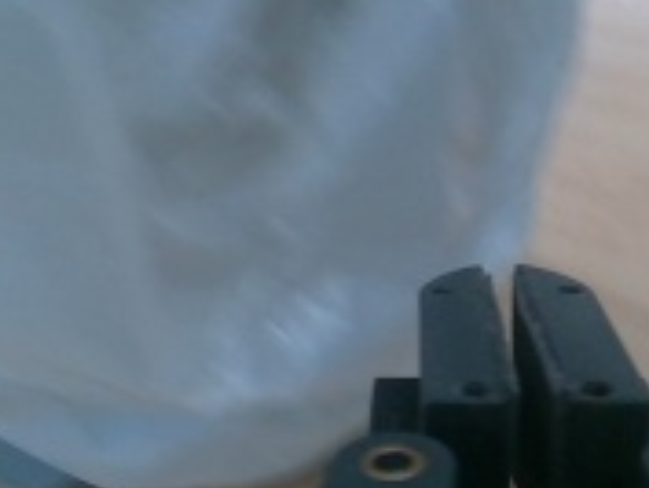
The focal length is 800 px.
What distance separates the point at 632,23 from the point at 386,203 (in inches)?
13.61

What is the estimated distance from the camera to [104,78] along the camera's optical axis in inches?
5.24

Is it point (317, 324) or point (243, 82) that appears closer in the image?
point (243, 82)

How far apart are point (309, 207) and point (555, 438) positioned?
0.10 m

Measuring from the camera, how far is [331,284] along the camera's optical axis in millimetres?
178

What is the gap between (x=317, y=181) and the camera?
169 mm

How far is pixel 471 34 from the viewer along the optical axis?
17.8 centimetres

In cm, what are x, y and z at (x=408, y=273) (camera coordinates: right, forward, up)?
(2.0, 18.8, -0.7)

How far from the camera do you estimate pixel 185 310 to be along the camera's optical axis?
15.9cm

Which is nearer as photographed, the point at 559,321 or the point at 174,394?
the point at 559,321

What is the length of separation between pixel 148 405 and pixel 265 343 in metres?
0.03

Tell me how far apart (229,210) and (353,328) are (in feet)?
0.14

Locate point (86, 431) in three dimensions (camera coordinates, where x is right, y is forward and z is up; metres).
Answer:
(-0.060, 0.212, -0.048)

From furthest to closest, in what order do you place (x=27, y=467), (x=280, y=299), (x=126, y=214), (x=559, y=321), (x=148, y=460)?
(x=27, y=467), (x=148, y=460), (x=280, y=299), (x=126, y=214), (x=559, y=321)

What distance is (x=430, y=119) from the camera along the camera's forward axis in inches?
6.99

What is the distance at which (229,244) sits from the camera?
0.528ft

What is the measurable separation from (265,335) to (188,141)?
4.6 centimetres

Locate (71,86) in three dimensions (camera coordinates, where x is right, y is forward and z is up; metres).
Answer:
(-0.038, 0.131, 0.024)

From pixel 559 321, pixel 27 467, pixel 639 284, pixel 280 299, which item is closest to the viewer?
pixel 559 321

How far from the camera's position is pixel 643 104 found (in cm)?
39.2

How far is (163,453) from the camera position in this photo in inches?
8.18

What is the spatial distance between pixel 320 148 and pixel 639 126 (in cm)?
26.4

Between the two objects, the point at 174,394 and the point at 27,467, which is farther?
the point at 27,467
